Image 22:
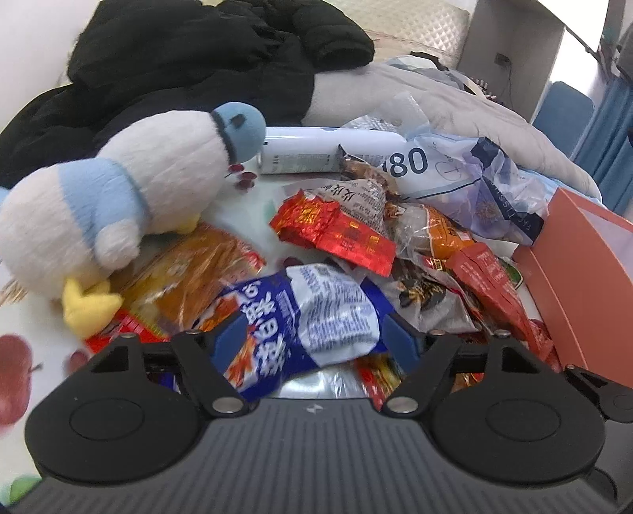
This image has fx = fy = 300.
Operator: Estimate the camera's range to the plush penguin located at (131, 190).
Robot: around 17.0 centimeters
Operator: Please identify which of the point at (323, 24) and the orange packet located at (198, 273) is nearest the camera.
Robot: the orange packet located at (198, 273)
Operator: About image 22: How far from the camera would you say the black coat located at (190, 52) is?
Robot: around 32.2 centimeters
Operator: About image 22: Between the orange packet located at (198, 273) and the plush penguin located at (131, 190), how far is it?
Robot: around 8.2 centimeters
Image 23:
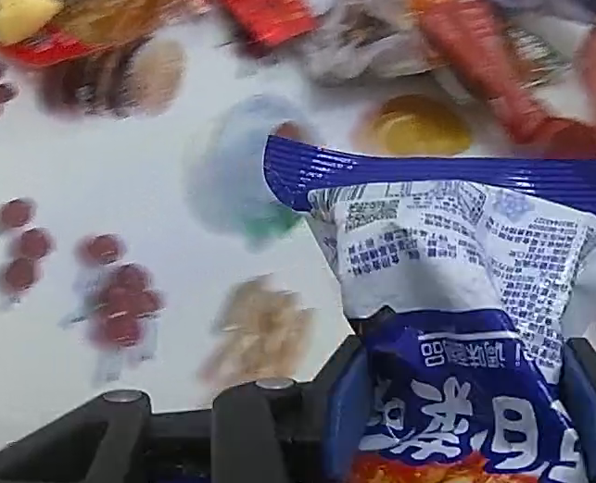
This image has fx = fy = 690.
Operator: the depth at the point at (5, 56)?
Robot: around 44.8 centimeters
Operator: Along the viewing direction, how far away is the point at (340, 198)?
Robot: around 16.2 centimeters
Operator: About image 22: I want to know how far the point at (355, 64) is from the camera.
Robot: around 47.7 centimeters
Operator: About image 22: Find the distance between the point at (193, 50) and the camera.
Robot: around 32.4 centimeters
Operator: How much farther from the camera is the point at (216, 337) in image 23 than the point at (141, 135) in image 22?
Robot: 14.9 centimeters
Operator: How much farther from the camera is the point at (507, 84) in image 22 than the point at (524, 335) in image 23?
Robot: 130.2 centimeters
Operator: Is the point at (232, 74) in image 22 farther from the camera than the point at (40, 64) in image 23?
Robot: no
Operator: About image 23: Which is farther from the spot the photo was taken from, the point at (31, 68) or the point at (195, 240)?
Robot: the point at (31, 68)
